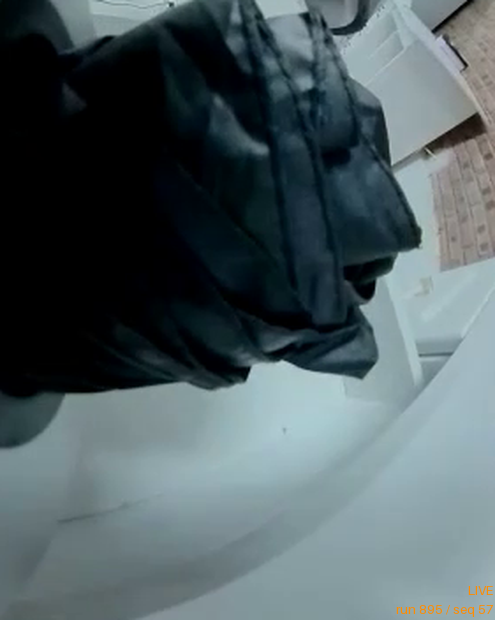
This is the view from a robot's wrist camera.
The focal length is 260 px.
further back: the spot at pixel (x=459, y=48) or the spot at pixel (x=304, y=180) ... The spot at pixel (x=459, y=48).
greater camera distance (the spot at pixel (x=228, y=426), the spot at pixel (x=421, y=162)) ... The spot at pixel (x=421, y=162).
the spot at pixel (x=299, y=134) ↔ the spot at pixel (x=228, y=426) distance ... 0.211m.
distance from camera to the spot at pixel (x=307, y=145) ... 0.071m.
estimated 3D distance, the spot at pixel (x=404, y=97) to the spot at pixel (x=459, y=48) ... 0.982m.
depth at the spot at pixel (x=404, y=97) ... 0.863m.
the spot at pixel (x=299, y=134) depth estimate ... 0.070m.
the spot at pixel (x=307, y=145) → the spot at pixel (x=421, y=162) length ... 1.571m.
